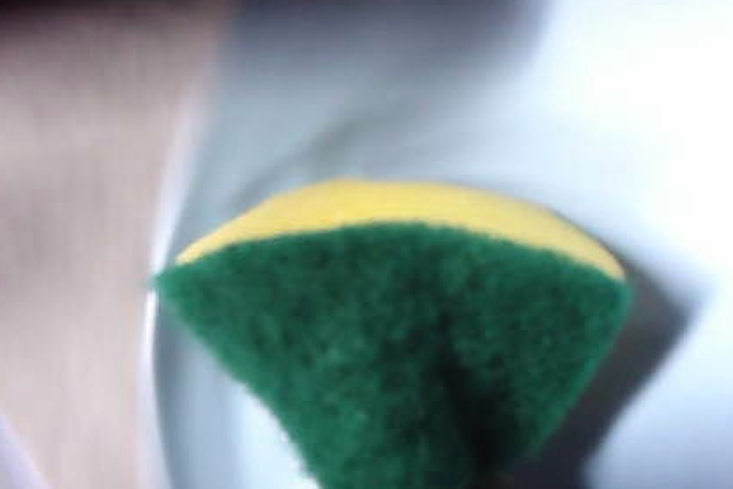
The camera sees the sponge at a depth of 9.3 cm.
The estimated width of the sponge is 5.6 cm.
